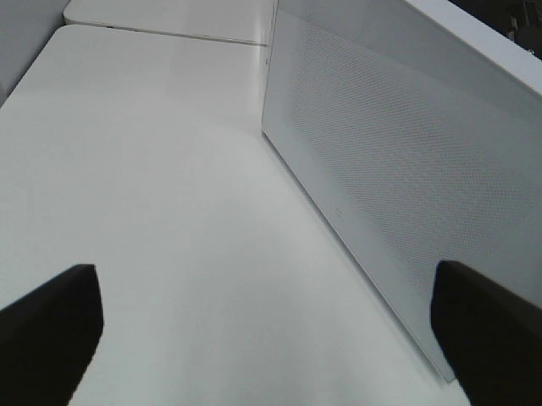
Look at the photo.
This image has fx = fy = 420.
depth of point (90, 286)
The camera is separated from point (90, 286) by 4.5 inches.
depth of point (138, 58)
The camera is separated from point (138, 58) by 24.3 inches.
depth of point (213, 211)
The camera is separated from point (213, 211) by 17.5 inches.
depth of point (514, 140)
The camera is separated from point (514, 140) by 9.2 inches.
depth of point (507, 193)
The camera is separated from point (507, 193) by 9.8 inches.
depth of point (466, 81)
The camera is separated from point (466, 81) by 9.9 inches.
